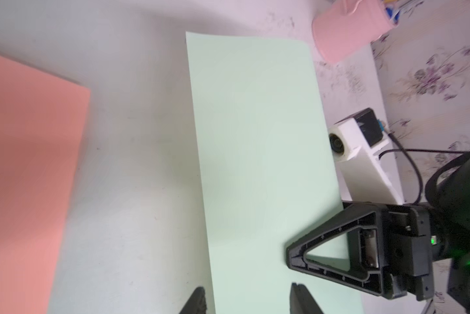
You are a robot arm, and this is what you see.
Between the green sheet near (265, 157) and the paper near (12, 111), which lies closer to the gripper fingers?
the green sheet
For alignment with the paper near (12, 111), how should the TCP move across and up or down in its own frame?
left 164 mm, up 54 mm
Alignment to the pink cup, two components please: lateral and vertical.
right 169 mm, up 127 mm
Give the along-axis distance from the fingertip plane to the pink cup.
369 mm
